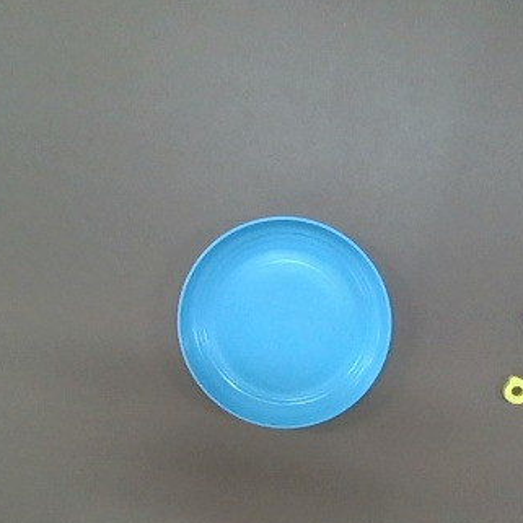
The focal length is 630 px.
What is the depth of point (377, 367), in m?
0.590
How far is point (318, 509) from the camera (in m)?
0.642
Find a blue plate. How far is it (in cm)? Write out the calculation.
Location: (285, 315)
Edge pixels: (178, 322), (390, 322)
Size in the image = 390 - 178 = 212 px
True size ≈ 19.6 cm
Depth = focal length · true size / size in the image = 630 · 19.6 / 212 = 58.2 cm
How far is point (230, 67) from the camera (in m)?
0.563
